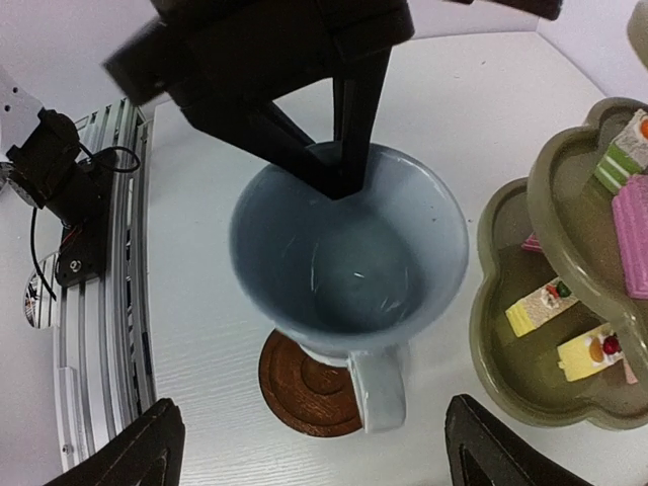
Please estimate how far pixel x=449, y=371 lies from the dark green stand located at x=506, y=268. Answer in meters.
Just about 0.109 meters.
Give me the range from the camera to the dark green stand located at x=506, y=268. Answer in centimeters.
Roughly 28.9 centimeters.
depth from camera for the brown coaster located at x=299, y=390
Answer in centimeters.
About 26.0 centimeters.
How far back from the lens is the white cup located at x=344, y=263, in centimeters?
Around 16.9 centimeters.
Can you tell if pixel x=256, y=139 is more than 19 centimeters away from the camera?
No.
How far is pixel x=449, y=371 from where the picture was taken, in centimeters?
Maybe 25.9 centimeters.
